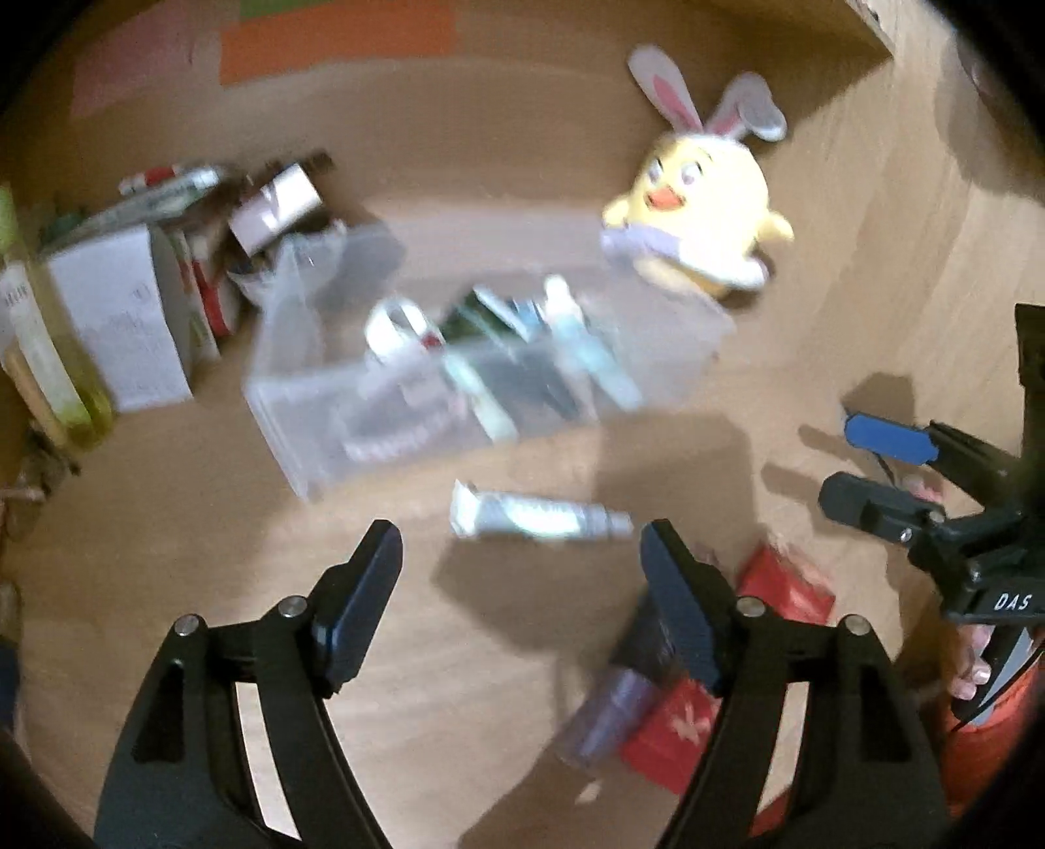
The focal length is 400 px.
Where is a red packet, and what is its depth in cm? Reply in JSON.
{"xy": [782, 576], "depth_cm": 15.4}
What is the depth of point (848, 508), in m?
0.107
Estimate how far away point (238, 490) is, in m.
0.181
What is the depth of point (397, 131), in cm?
27.8
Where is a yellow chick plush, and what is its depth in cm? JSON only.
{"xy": [691, 222], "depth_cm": 30.2}
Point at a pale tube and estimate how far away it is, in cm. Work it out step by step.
Location: (477, 514)
Endpoints: (451, 507), (626, 537)
Apparent size = √((626 − 451)² + (537 − 507)²) = 178 px
Real size ≈ 9.0 cm
Depth = focal length × real size / apparent size = 400 × 9.0 / 178 = 20.2 cm
